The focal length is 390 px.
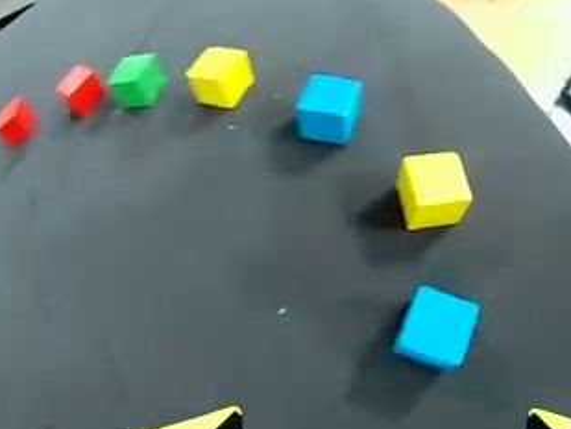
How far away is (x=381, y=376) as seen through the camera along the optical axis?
18.0 cm

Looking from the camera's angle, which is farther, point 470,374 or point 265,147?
point 265,147

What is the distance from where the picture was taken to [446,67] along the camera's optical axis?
263mm

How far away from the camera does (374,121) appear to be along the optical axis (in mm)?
248

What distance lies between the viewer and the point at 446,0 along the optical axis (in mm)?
1428

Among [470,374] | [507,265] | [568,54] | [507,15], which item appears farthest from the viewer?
[507,15]

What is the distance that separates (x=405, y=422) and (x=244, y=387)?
85 millimetres

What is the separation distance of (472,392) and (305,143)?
17.9cm

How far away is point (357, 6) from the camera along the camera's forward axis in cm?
31.0

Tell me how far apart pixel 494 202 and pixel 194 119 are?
0.695 feet

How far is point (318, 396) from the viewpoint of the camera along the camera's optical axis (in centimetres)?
18.1

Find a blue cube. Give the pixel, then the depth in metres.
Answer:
(438,326), 0.156 metres

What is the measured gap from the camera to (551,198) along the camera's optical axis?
0.204 m

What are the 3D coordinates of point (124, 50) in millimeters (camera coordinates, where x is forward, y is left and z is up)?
(340, 166, 163)

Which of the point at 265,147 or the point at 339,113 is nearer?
the point at 339,113

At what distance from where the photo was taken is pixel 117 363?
0.209m

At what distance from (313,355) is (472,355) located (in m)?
0.084

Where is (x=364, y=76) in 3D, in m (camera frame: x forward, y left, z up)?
(0.268, -0.053, 0.101)
